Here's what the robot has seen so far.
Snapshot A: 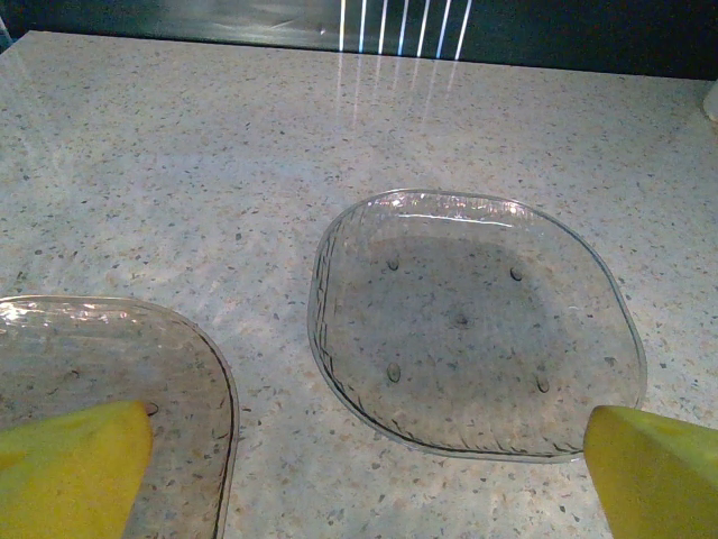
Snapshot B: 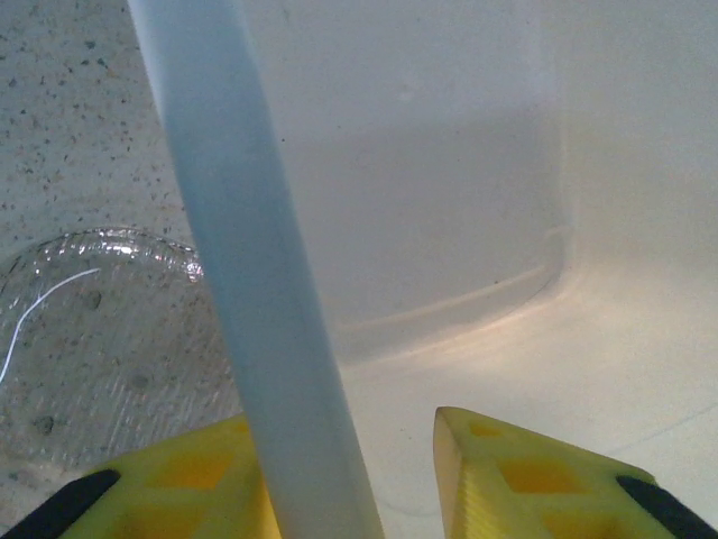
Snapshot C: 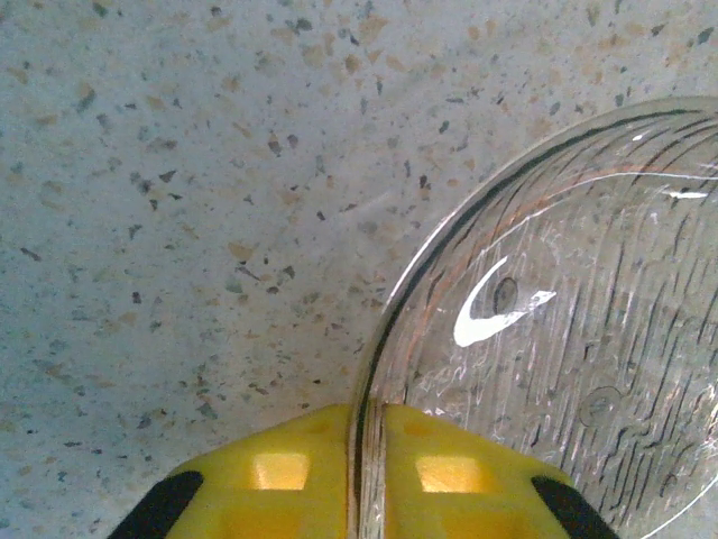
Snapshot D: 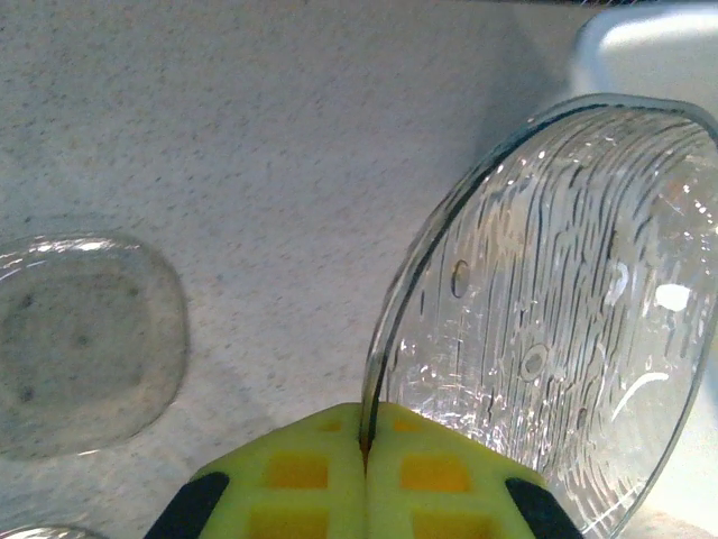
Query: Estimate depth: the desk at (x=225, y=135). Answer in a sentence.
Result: I'd say 14.1 inches.
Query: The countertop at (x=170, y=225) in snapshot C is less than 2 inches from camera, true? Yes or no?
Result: no
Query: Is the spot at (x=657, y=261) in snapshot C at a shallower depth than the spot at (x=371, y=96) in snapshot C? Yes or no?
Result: no
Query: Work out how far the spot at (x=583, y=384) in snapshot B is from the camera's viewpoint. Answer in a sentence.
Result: The depth is 11.5 inches.
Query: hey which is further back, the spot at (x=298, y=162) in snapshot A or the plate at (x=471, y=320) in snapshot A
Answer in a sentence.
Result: That's the spot at (x=298, y=162) in snapshot A.
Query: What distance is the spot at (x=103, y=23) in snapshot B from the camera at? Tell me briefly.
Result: Around 8.1 inches.
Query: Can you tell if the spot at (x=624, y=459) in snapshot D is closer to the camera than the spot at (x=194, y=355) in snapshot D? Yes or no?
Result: yes
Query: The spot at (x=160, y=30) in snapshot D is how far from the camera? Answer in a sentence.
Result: The camera is 14.3 inches from the spot at (x=160, y=30) in snapshot D.
